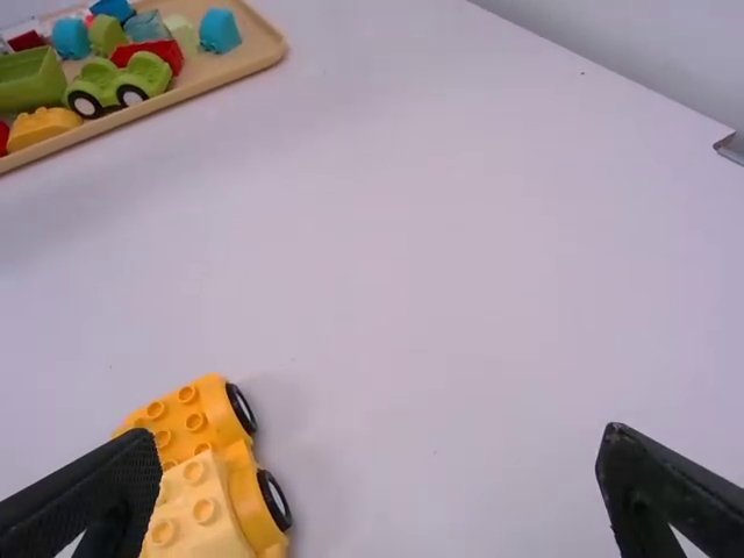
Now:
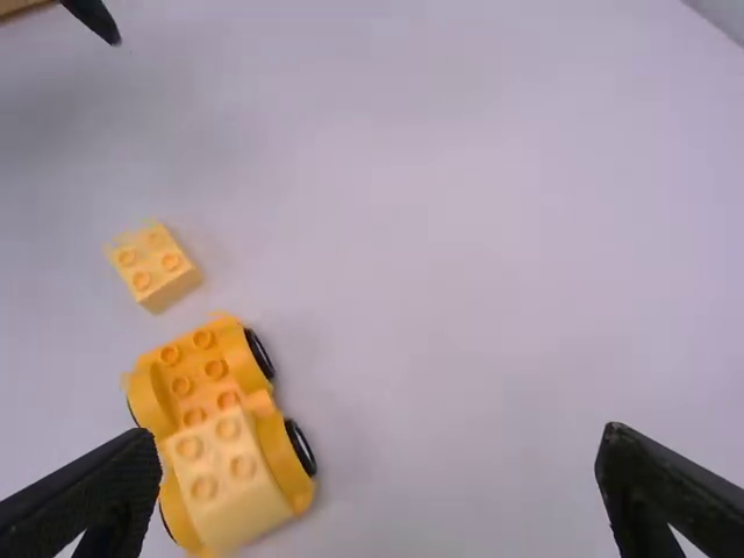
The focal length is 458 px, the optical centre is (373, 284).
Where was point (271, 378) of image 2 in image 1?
[252, 432]
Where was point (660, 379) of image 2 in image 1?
[659, 422]
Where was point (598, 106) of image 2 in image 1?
[570, 171]
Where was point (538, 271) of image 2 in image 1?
[520, 320]
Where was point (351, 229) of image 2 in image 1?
[338, 293]
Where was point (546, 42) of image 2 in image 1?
[518, 125]
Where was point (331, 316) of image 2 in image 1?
[316, 374]
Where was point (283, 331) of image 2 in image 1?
[269, 390]
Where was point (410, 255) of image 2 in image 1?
[393, 313]
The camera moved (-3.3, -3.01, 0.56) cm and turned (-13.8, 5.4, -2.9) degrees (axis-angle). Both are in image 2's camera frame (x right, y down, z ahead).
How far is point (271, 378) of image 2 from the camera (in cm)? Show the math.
Same point in image 1: (252, 432)
Lens distortion: small
Corrected for the turn = (252, 432) rotated by (13.8, -5.4, 2.9) degrees = (207, 312)
Parallax in y = 312 − 378 = -66 px
Pixels from centre = 312 − 284 = 28 px
Depth = (focal length × move down − pixels from centre × move ahead) ÷ parallax = (458 × (-3.01) − 28 × 0.56) ÷ (-66) = (-1378.58 − 15.68) ÷ (-66) = -1394.26 ÷ (-66) = 21.1 cm
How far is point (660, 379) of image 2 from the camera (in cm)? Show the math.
Same point in image 1: (659, 422)
Lens distortion: small
Corrected for the turn = (659, 422) rotated by (13.8, -5.4, 2.9) degrees = (588, 316)
Parallax in x = 588 − 660 = -72 px
Pixels from centre = 588 − 373 = 215 px
Depth = (focal length × move right − pixels from centre × move ahead) ÷ parallax = (458 × (-3.3) − 215 × 0.56) ÷ (-72) = (-1511.4 − 120.4) ÷ (-72) = -1631.8 ÷ (-72) = 22.7 cm
